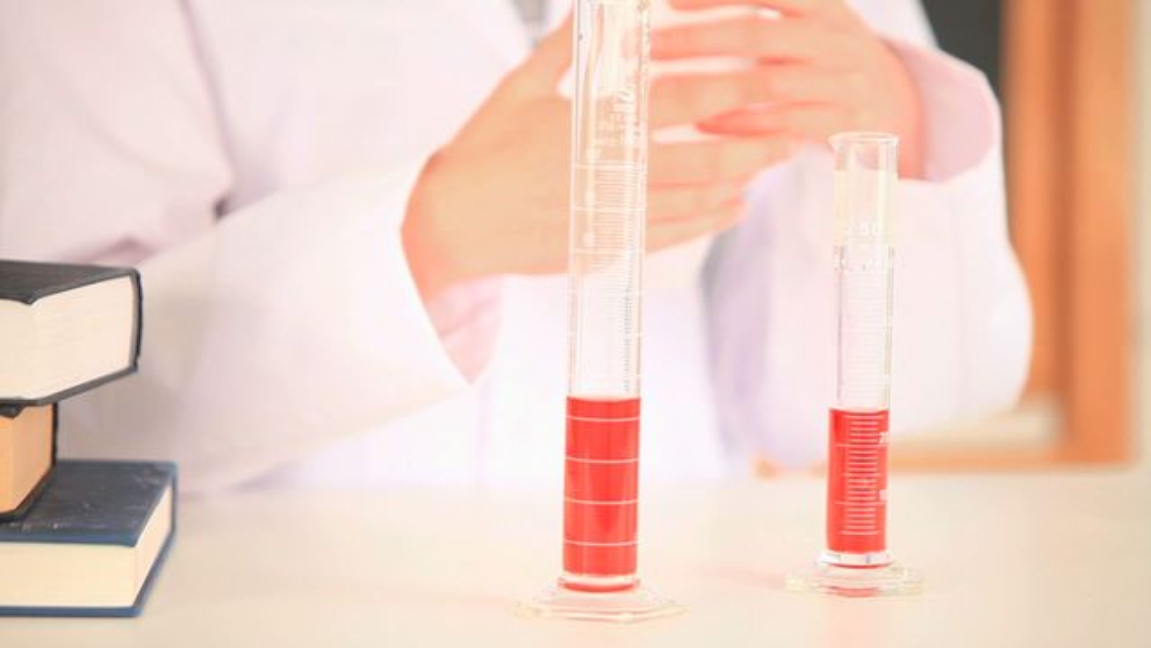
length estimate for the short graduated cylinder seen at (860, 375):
198 mm
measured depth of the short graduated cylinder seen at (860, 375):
1106 mm
